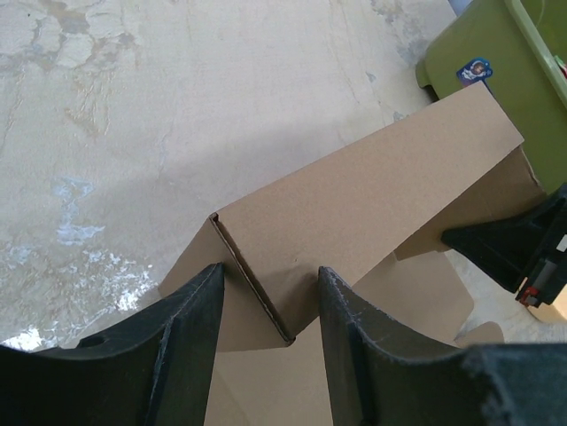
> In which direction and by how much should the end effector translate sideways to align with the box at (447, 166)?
It comes to 0.104 meters to the right.
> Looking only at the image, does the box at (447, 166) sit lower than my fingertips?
No.
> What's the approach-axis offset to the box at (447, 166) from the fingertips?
0.078 meters more.
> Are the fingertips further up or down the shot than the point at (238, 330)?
In the shot, the fingertips appear further up.
